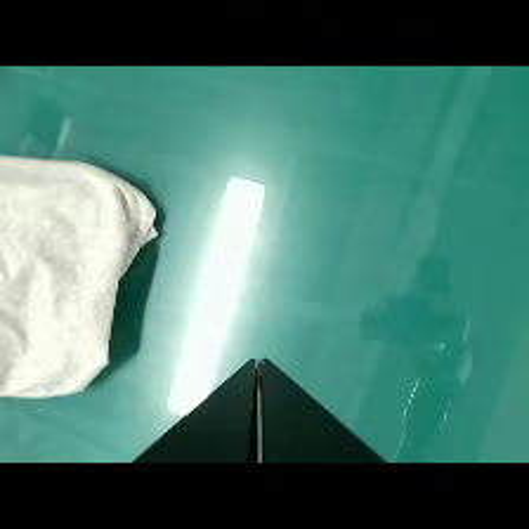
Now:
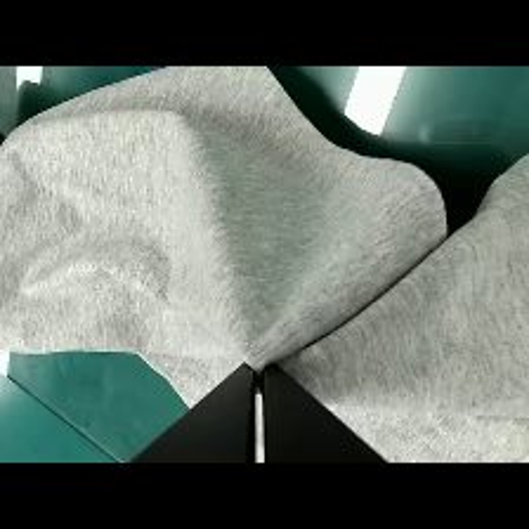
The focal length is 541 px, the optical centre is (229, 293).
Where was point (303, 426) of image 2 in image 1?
on the gripper
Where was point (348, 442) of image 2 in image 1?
on the gripper
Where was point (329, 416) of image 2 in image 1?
on the gripper
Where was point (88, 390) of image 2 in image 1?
[15, 442]
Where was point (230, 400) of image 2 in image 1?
on the gripper
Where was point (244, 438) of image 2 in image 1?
on the gripper
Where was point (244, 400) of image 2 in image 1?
on the gripper
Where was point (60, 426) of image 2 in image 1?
out of view
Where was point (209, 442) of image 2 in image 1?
on the gripper
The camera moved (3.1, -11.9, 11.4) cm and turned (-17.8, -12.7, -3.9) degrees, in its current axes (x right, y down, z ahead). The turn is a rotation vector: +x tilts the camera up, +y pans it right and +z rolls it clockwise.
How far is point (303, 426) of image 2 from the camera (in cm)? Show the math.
Match in image 1: it moves with the camera, so can't triangulate
Depth ~ 12.2 cm
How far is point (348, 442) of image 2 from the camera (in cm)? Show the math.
Match in image 1: it moves with the camera, so can't triangulate
Depth ~ 11.4 cm
